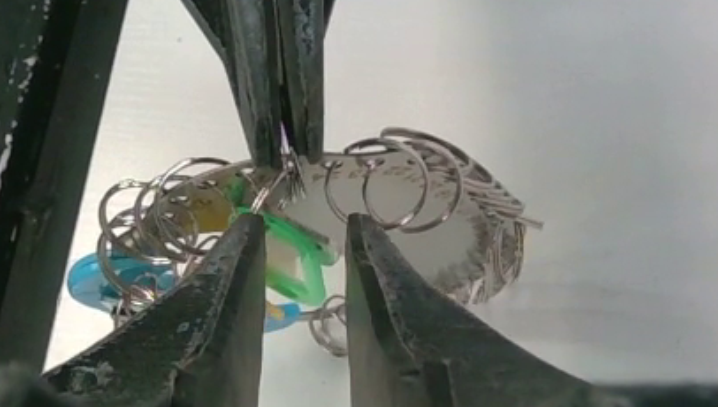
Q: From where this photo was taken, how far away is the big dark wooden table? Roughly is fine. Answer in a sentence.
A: The camera can't see the big dark wooden table from here.
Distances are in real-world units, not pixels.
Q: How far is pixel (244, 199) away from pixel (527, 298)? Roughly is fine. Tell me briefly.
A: The Euclidean distance from pixel (244, 199) to pixel (527, 298) measures 8 in.
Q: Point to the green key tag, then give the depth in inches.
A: (285, 255), 7 in
